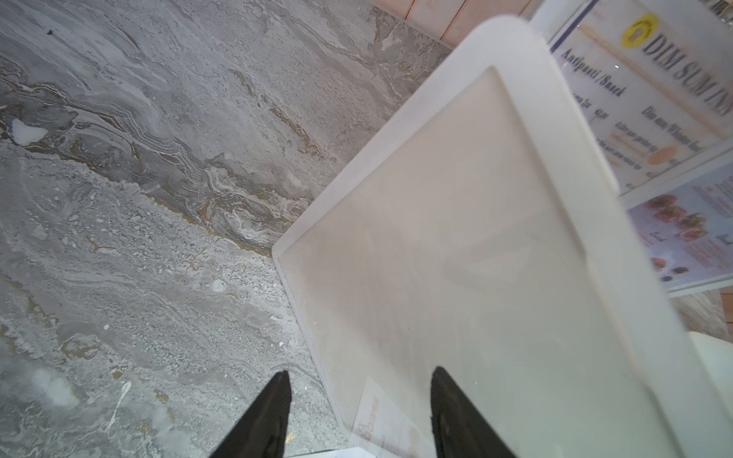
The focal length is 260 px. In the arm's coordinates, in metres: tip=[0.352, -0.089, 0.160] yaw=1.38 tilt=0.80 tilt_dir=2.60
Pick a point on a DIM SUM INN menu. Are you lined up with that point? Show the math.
DIM SUM INN menu: pixel (650, 83)
Spot straight below the gripper: (308, 341)
Gap right in the image ≈ 0.151 m
Gap up in the image ≈ 0.133 m
Image right, in the arm's axes = (cos(yaw), sin(yaw)) = (cos(1.38), sin(1.38)) = (0.190, 0.982)
Image up, in the arm's axes = (-sin(yaw), cos(yaw)) = (-0.982, 0.190)
Move = gap right × image right + gap up × image up = 0.151 × (0.190, 0.982) + 0.133 × (-0.982, 0.190) = (-0.102, 0.174) m
New position = tip + move = (0.352, -0.089) + (-0.102, 0.174) = (0.250, 0.085) m
Distance to move = √((-0.102)² + 0.174²) = 0.202 m
Lined up (within 0.02 m)? 0.202 ≥ 0.02, so no
